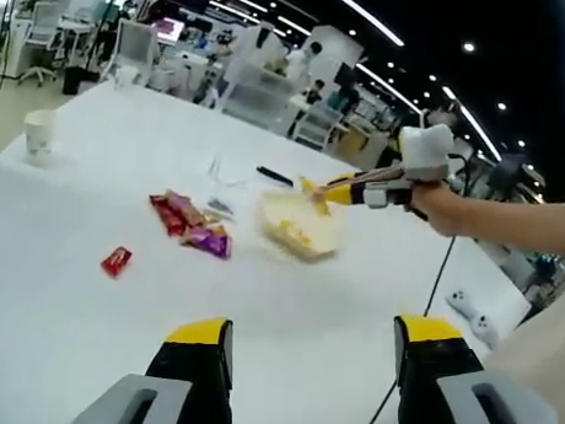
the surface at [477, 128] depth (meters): 4.151
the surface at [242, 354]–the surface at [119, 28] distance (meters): 2.232
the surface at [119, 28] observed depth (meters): 1.330
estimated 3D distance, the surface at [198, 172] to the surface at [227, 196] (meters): 0.097
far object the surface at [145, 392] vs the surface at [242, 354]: surface at [242, 354]
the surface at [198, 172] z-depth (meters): 0.582
